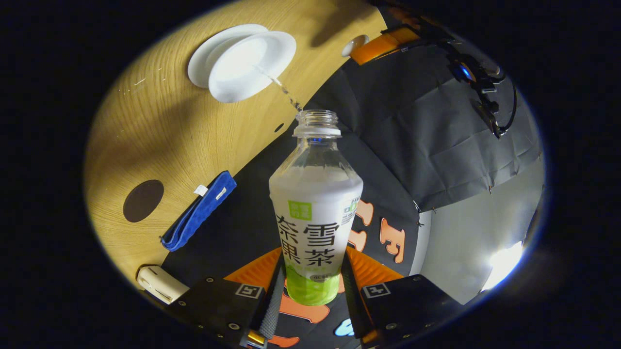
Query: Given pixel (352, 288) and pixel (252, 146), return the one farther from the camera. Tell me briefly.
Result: pixel (252, 146)
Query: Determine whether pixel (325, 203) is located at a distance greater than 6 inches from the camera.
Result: No.
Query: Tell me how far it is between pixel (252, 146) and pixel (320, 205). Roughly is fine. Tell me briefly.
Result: The distance is about 19 inches.
